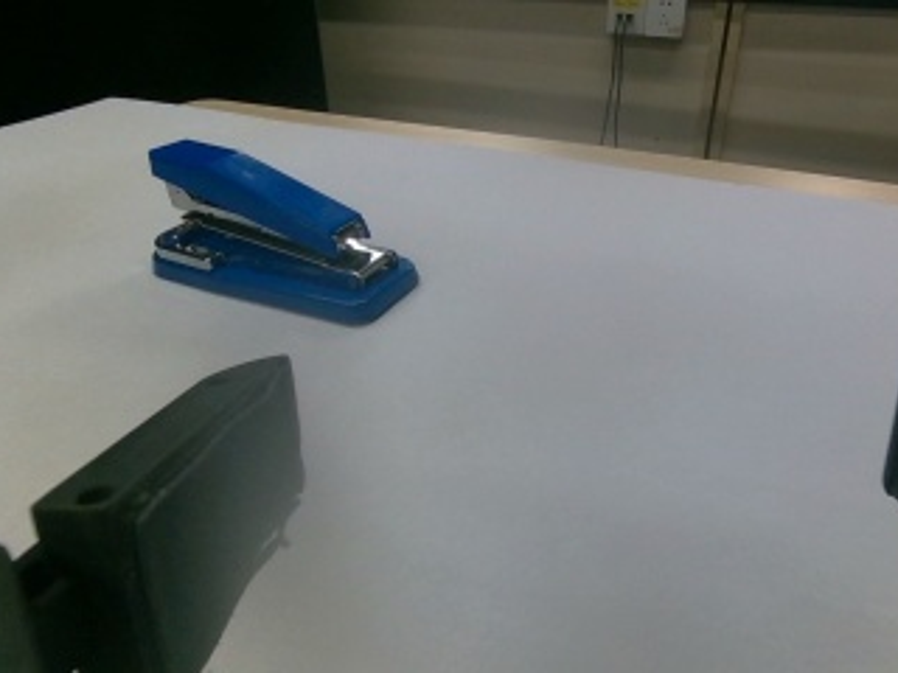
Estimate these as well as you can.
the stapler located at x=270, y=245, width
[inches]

2.2

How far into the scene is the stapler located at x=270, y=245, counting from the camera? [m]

0.280

